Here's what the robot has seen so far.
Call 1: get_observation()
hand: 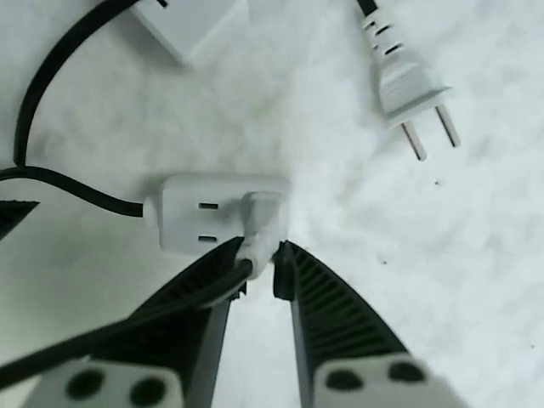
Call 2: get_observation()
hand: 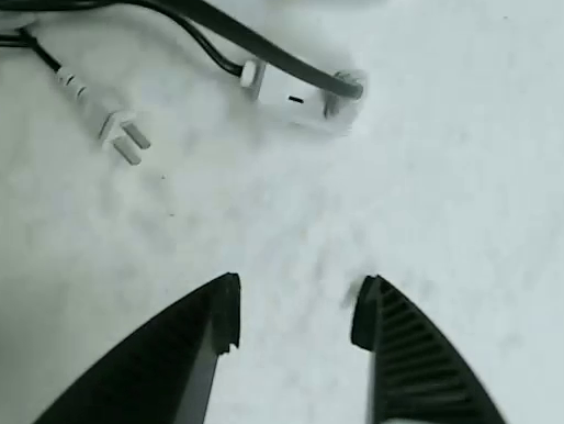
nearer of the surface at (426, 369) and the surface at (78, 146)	surface at (426, 369)
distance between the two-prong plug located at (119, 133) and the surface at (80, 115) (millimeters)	21
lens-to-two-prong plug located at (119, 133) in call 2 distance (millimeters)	232
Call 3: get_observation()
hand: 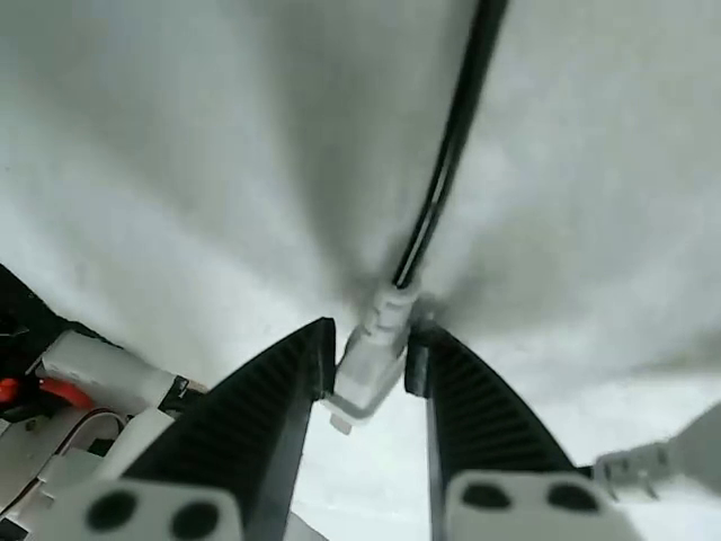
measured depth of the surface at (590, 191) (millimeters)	87
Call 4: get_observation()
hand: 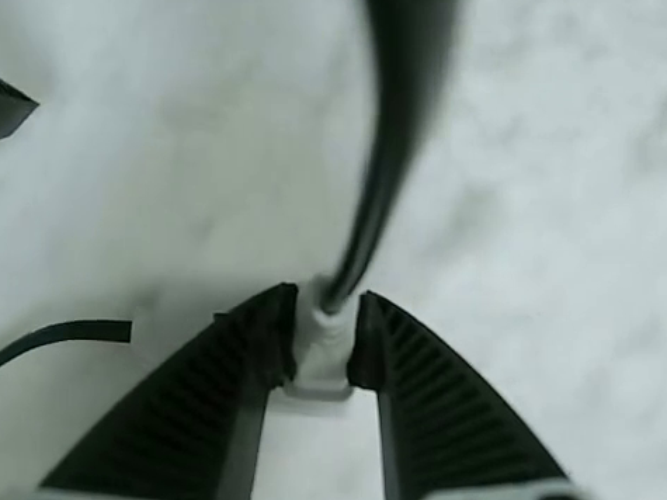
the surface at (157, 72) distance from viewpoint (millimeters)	157
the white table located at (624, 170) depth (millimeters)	140
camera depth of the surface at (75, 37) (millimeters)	158
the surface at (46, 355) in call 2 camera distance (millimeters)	253
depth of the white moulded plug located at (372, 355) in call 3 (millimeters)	128
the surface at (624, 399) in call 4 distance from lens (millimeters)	145
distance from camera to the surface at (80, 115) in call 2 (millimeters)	234
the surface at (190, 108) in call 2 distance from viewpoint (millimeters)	235
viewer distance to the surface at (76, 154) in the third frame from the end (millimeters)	237
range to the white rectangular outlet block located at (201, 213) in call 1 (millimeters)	148
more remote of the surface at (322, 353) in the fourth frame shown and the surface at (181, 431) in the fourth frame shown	surface at (322, 353) in the fourth frame shown
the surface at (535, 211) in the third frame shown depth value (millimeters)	95
